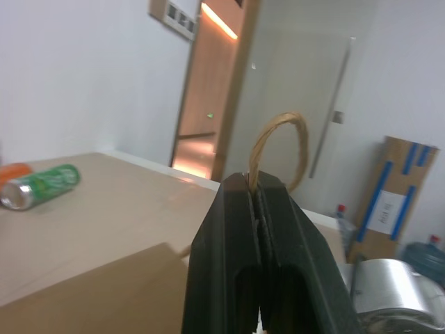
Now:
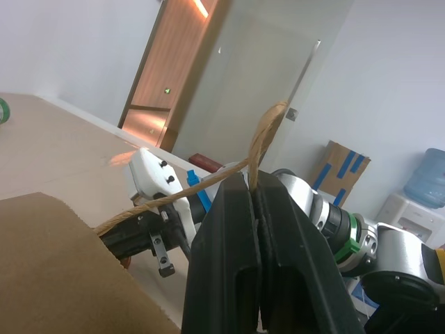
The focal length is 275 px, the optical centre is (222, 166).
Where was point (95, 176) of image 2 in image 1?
[155, 222]
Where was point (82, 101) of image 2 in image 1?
[135, 147]
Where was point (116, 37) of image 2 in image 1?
[156, 83]
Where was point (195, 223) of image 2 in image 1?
hidden
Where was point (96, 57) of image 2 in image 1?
[142, 105]
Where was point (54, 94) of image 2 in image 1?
[112, 146]
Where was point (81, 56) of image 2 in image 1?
[129, 108]
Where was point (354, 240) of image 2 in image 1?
moved
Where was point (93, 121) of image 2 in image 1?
[147, 165]
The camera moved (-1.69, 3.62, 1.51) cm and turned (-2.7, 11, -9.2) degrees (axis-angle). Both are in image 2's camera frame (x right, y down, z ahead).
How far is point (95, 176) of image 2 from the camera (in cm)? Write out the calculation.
Match in image 1: (155, 222)
Lens distortion: small
Without the rotation = (155, 222) rotated by (2.7, -11, 9.2) degrees = (89, 196)
Parallax in y = 196 - 176 = 20 px
Pixels from centre = 196 - 166 = 30 px
Depth = (focal length * move down - pixels from centre * move ahead) / parallax = (275 * 3.62 - 30 * 1.51) / 20 = (995.5 - 45.3) / 20 = 950.2 / 20 = 47.5 cm
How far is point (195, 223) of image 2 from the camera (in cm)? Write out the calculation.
Match in image 1: hidden, so can't triangulate
Estimated depth ~ 25.4 cm
